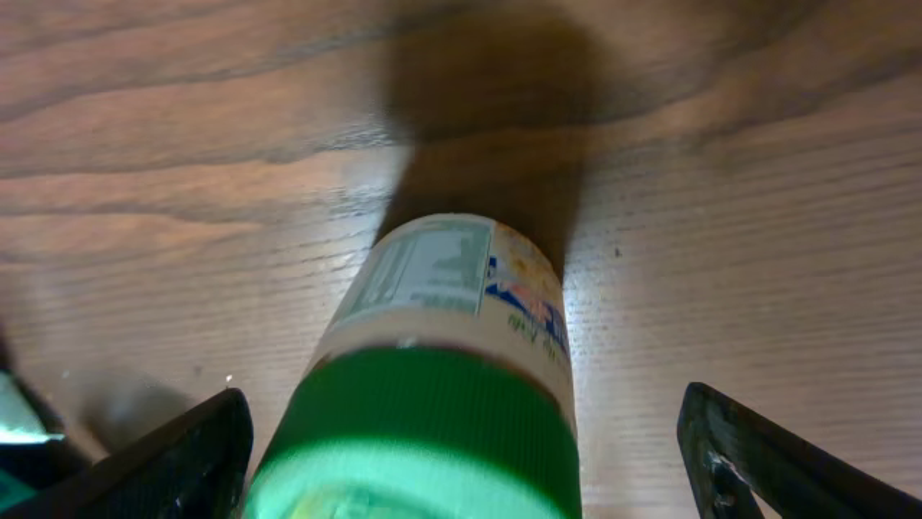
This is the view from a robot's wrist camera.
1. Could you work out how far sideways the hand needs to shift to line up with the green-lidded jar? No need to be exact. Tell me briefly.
Maybe 5 millimeters to the left.
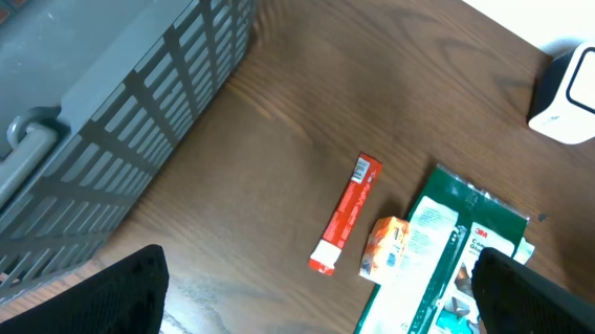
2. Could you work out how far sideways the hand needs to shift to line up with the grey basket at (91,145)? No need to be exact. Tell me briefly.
Maybe 141 millimeters to the left.
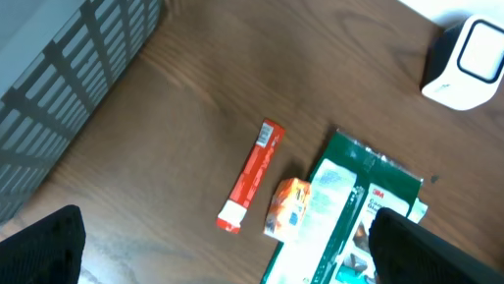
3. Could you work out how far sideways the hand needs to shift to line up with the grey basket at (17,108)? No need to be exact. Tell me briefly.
Maybe 140 millimeters to the left.
